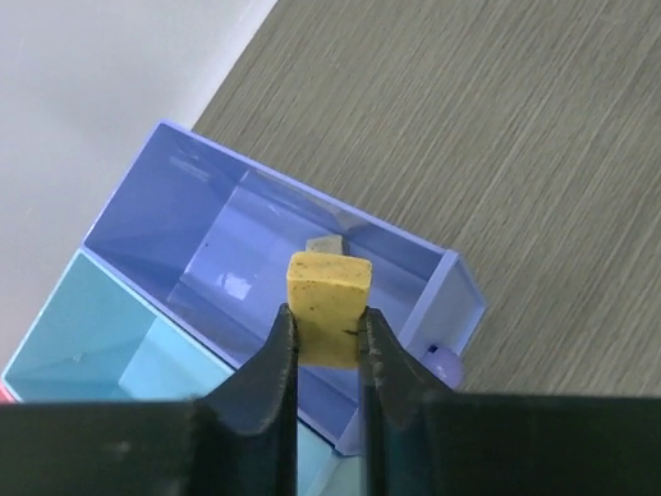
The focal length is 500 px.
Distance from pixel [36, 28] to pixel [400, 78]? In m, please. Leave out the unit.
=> 0.194
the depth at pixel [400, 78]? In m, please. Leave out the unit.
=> 0.282
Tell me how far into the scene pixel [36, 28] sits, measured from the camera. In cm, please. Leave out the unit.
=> 26.6
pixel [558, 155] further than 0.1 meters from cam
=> Yes
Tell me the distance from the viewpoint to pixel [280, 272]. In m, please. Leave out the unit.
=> 0.276
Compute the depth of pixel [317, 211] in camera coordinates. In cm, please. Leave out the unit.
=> 24.2
